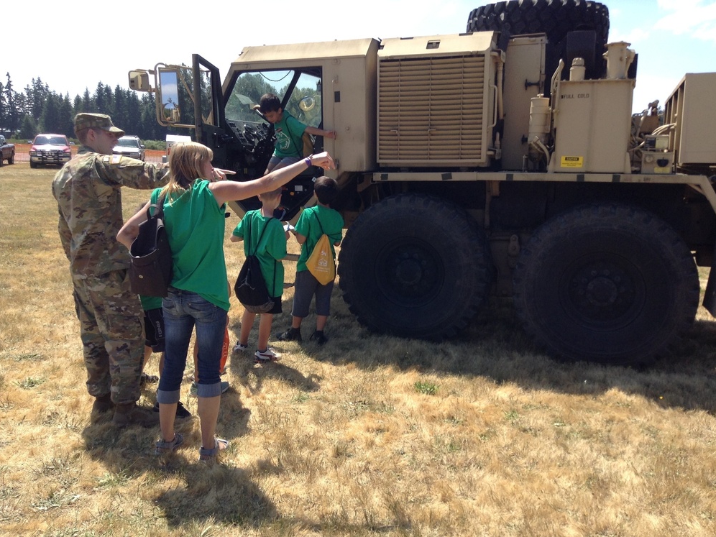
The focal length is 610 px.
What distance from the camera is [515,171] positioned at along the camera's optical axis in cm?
539

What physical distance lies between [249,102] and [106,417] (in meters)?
3.47

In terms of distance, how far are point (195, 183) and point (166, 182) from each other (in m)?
0.36

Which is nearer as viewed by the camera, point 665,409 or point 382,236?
point 665,409

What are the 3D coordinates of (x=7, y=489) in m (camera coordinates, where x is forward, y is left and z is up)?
(3.12, 1.79, -1.13)

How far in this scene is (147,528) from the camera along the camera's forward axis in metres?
2.84

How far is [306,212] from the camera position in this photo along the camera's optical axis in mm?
5258

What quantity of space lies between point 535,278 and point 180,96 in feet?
11.8

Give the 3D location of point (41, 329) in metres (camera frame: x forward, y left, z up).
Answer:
(5.61, 2.90, -0.56)

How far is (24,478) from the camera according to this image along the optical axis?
3.23 m

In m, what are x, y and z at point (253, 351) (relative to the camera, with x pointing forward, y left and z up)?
(5.18, 0.89, -0.70)

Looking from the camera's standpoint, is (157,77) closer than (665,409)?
No

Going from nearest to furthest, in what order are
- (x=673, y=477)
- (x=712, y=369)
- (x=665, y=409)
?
(x=673, y=477)
(x=665, y=409)
(x=712, y=369)

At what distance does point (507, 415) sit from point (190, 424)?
2032 millimetres

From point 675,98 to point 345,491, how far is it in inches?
164

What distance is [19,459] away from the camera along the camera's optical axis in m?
3.43

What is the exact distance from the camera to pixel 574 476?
3203 millimetres

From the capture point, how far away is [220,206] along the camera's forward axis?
3.19 m

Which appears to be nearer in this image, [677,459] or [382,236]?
[677,459]

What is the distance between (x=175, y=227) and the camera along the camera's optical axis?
3102 millimetres

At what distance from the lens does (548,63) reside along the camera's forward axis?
18.5ft

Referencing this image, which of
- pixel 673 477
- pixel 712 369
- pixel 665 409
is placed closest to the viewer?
pixel 673 477

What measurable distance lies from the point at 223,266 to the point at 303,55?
10.1 ft
